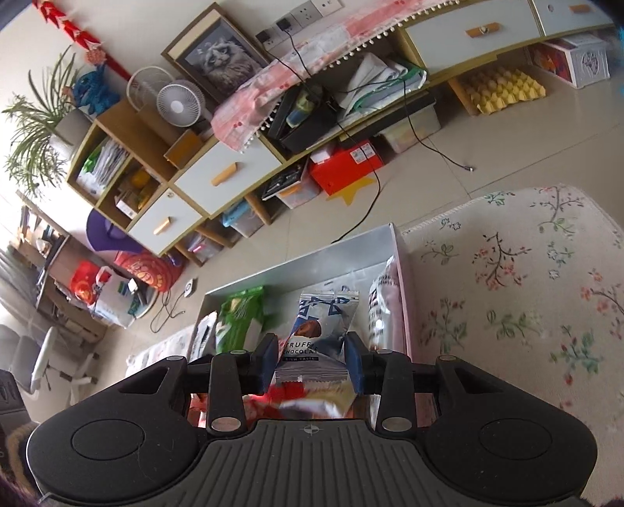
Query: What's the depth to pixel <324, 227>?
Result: Approximately 93cm.
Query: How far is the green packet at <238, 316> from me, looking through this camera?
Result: The camera is 29cm from the green packet at <238, 316>.
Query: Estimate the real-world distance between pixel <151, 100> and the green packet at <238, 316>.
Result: Roughly 106cm.
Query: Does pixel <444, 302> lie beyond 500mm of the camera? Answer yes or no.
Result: no
